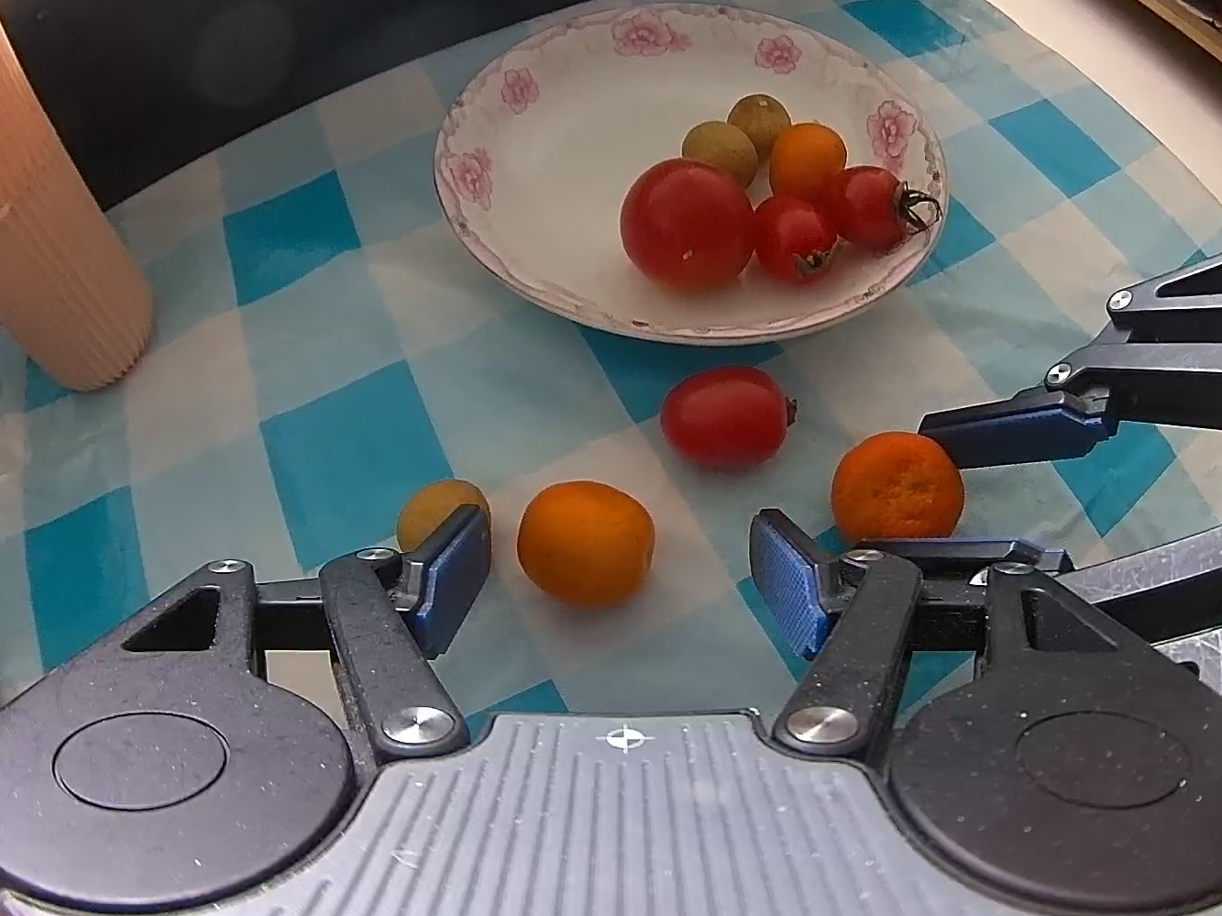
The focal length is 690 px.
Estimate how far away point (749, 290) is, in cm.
22.2
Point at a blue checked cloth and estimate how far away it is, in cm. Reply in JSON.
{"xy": [333, 359], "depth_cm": 22.3}
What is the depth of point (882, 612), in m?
0.085
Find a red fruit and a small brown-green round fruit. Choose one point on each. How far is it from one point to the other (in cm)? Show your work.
Red fruit: at (684, 215), depth ~ 20.0 cm
Small brown-green round fruit: at (720, 144), depth ~ 23.4 cm
Difference in the image plane ~ 3.8 cm
Depth difference = 23.4 - 20.0 = 3.4 cm
Total distance = sqrt(difference in the image plane**2 + depth difference**2) = sqrt(3.8**2 + 3.4**2) = 5.1 cm
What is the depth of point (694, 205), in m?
0.200
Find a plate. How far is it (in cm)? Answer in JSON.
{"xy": [546, 140], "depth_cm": 26.4}
